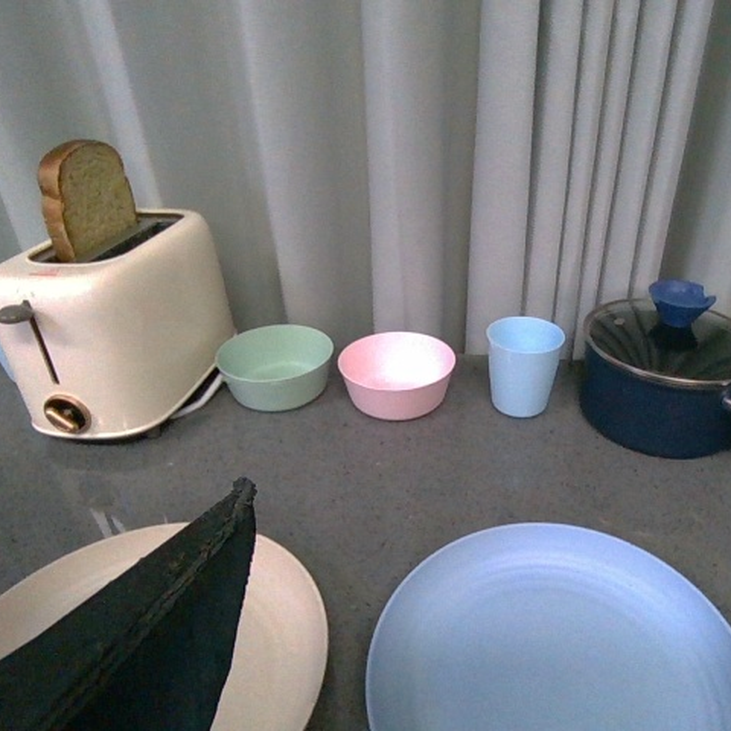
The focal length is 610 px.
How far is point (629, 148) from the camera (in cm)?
57.5
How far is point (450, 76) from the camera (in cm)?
57.7
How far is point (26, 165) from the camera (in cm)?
61.9
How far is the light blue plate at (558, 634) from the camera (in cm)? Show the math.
True span ≈ 21.6 cm
Edge pixels: (376, 626), (730, 626)
Span in the image = 730 - 376 = 354 px
Distance from the camera = focal length × true span / span in the image = 610 × 21.6 / 354 = 37.2 cm
